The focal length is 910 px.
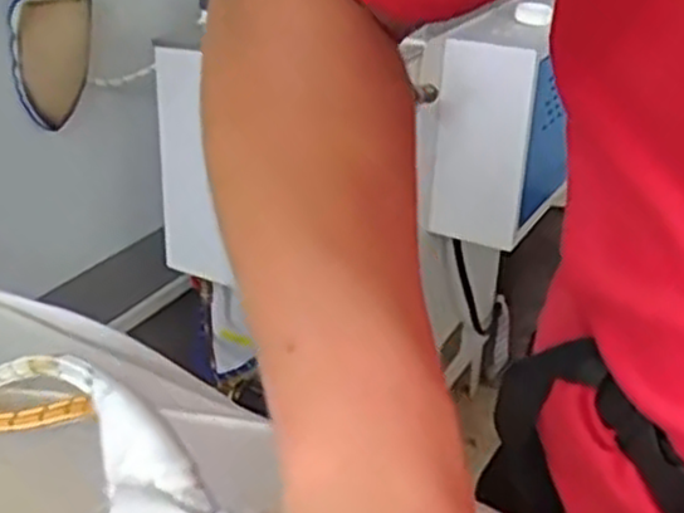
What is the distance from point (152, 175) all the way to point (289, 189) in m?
1.340

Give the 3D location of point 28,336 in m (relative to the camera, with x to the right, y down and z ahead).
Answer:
(-0.240, 0.061, 0.689)

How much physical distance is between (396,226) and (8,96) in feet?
4.203

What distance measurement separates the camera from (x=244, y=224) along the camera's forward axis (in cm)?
32.8

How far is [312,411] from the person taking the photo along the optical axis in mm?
299

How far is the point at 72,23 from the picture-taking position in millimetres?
1327

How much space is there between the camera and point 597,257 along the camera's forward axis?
407 millimetres

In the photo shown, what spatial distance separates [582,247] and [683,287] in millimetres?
78

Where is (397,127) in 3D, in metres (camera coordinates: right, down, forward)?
(0.022, -0.051, 0.359)

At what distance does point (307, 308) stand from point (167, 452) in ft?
0.336

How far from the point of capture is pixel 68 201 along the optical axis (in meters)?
1.515

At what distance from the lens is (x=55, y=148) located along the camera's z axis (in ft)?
4.664

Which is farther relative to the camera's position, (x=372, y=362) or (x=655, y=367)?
(x=655, y=367)

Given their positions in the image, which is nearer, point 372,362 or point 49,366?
point 372,362

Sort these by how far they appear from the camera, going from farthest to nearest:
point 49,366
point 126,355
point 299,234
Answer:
point 126,355 → point 49,366 → point 299,234

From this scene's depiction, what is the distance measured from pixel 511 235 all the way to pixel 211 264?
49.4 centimetres

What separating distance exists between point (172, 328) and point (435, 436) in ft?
4.972

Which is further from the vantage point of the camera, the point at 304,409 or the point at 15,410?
the point at 15,410

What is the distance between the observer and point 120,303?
166.1cm

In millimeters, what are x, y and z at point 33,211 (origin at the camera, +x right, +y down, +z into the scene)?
(-515, -74, 1496)

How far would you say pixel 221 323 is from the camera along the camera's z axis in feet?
5.540

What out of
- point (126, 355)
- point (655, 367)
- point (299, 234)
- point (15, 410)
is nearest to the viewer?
point (299, 234)

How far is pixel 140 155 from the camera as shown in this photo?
1.572 meters
